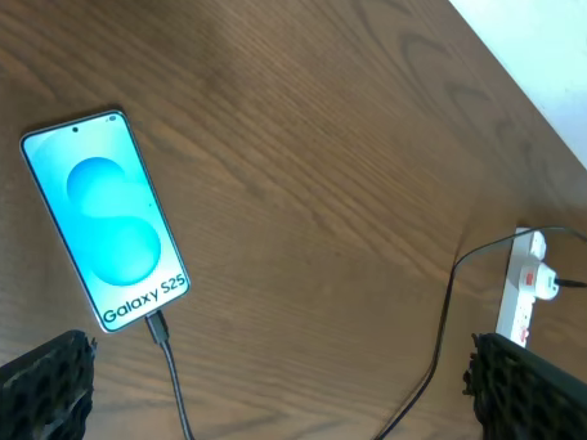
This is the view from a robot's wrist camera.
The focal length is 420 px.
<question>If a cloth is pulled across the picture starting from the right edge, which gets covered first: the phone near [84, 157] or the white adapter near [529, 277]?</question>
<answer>The white adapter</answer>
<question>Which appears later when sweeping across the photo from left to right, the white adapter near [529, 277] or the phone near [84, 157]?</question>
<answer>The white adapter</answer>
